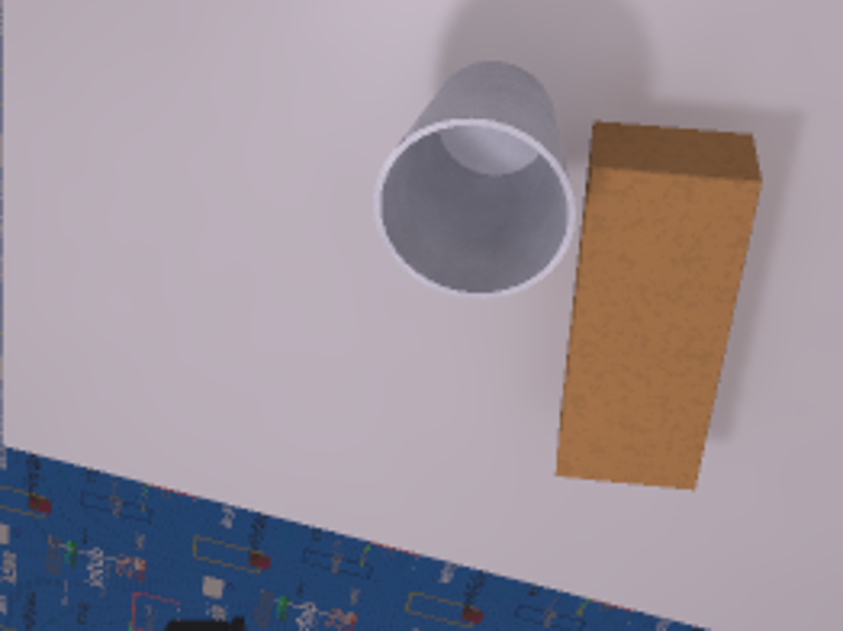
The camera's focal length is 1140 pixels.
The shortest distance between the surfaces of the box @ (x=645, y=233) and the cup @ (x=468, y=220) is 0.4 in.
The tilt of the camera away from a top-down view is 35 deg.
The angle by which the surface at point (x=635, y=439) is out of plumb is 90 deg.
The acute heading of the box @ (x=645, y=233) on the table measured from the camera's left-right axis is 89 deg.
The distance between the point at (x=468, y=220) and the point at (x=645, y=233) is 3.2 in.
